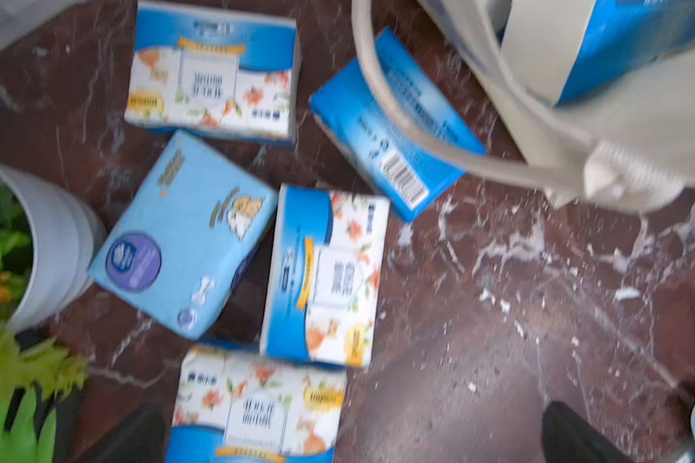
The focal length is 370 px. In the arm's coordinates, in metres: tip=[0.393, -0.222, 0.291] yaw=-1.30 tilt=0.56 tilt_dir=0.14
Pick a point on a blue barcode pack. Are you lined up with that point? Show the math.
Blue barcode pack: pixel (398, 167)
Spot straight below the gripper: (337, 301)
Gap right in the image ≈ 0.050 m
Gap up in the image ≈ 0.102 m
Image right, in the arm's axes = (cos(yaw), sin(yaw)) = (cos(-1.30), sin(-1.30)) = (0.267, -0.964)
Image up, in the arm's axes = (-sin(yaw), cos(yaw)) = (0.964, 0.267)
Move = gap right · image right + gap up · image up = 0.050 · (0.267, -0.964) + 0.102 · (0.964, 0.267) = (0.112, -0.021) m
New position = tip + move = (0.393, -0.222) + (0.112, -0.021) = (0.505, -0.243) m
Distance to move = √(0.112² + (-0.021)²) = 0.114 m
Lined up (within 0.02 m)? 0.114 ≥ 0.02, so no
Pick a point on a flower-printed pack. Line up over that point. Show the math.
Flower-printed pack: pixel (320, 313)
Spot straight below the gripper: (337, 301)
Gap right in the image ≈ -0.014 m
Gap up in the image ≈ -0.009 m
Image right, in the arm's axes = (cos(yaw), sin(yaw)) = (cos(-1.30), sin(-1.30)) = (0.267, -0.964)
Image up, in the arm's axes = (-sin(yaw), cos(yaw)) = (0.964, 0.267)
Move = gap right · image right + gap up · image up = -0.014 · (0.267, -0.964) + (-0.009) · (0.964, 0.267) = (-0.012, 0.011) m
New position = tip + move = (0.393, -0.222) + (-0.012, 0.011) = (0.381, -0.211) m
Distance to move = √((-0.012)² + 0.011²) = 0.016 m
Lined up before the move (within 0.02 m)? 0.016 < 0.02, so yes
